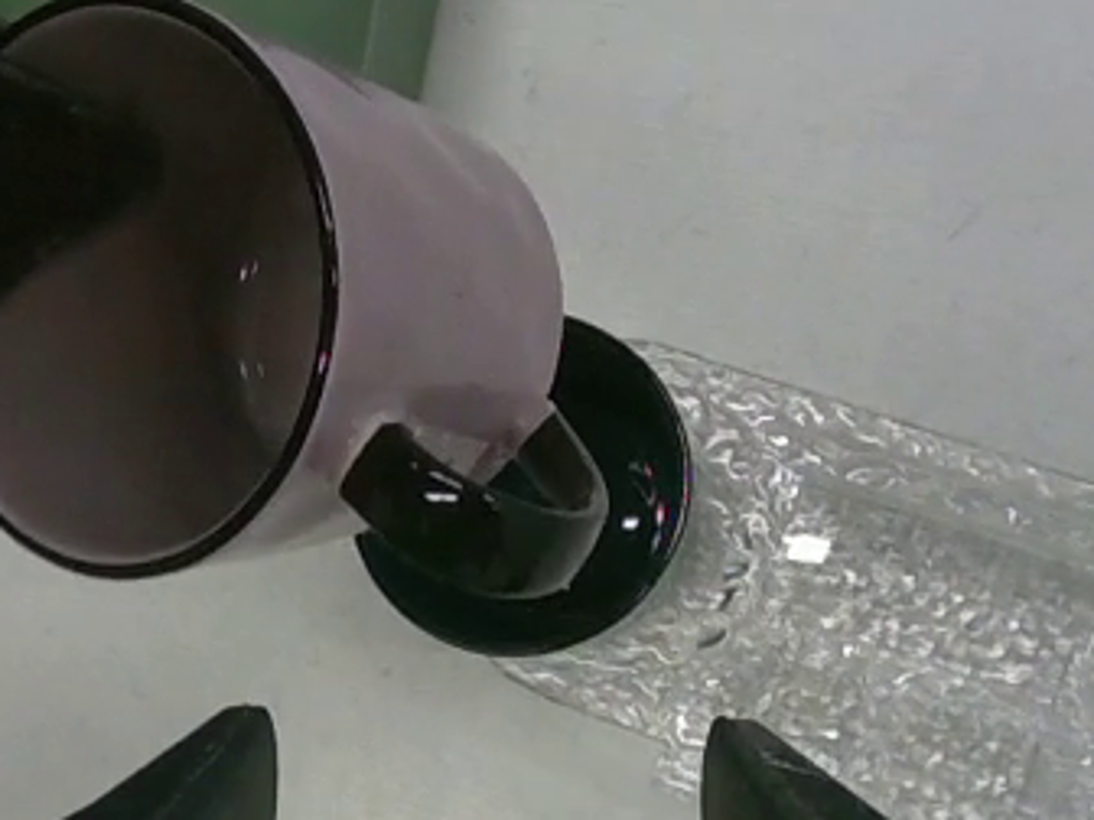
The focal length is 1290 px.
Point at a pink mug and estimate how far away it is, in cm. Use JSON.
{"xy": [177, 437], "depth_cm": 24.2}
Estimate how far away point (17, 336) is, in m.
0.220
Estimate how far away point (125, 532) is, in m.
0.214
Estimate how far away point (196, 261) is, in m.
0.246
